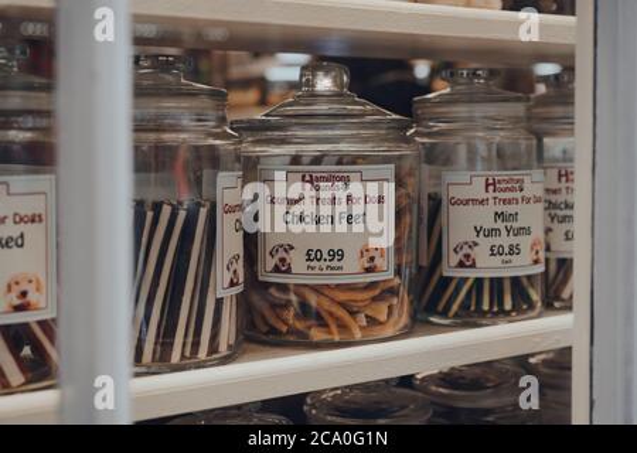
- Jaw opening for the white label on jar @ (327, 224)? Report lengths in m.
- 0.12 m
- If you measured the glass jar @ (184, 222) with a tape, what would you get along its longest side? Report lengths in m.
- 0.27 m
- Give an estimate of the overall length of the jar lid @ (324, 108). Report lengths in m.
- 0.17 m
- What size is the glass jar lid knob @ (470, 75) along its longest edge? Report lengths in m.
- 0.06 m
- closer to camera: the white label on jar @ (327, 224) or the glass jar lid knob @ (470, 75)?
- the white label on jar
